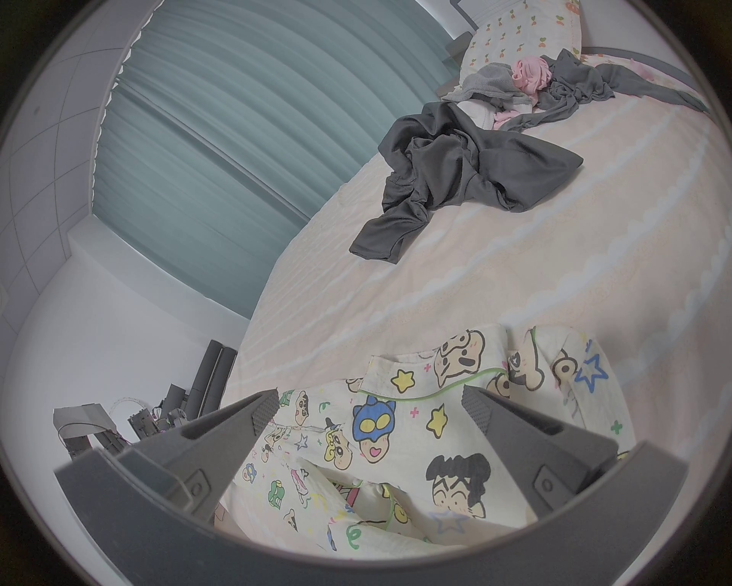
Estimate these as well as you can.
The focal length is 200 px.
Question: I want to know how far point column 496, row 180 is from the camera. Report lengths in millimeters. Leave out the unit.
Answer: 175

Question: For this image, determine the depth of point column 402, row 303. Report lengths in millimeters. Leave out the unit.
Answer: 235

Question: Does point column 516, row 437 fall at a range of less than 36 mm from the camera?
Answer: No

Question: How far away does point column 311, row 383 sit from the point where this was shot? Report lengths in millimeters. Leave out the unit.
Answer: 289

Question: Please tell me the depth of point column 238, row 379 as seen from the camera. Report lengths in millimeters. Leave out the unit.
Answer: 646

Question: Say the depth of point column 492, row 215. Report lengths in millimeters. Leave out the unit.
Answer: 198

Question: From this vantage point, how far off is point column 230, row 325? Report lengths in millimeters. Leave out the unit.
Answer: 2129

